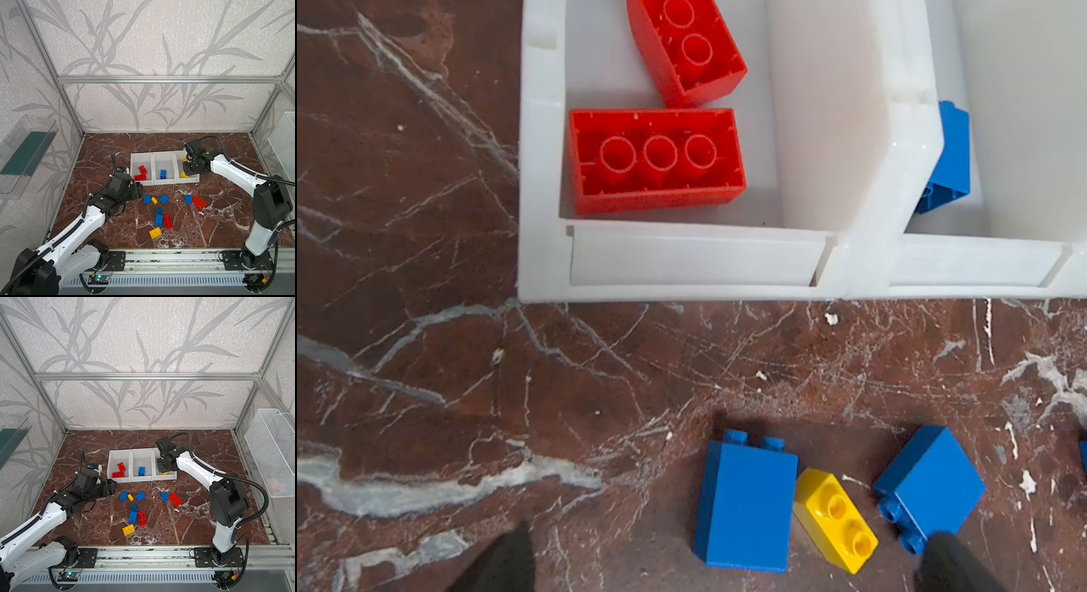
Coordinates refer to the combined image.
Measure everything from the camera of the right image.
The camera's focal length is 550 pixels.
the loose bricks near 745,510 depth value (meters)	0.20
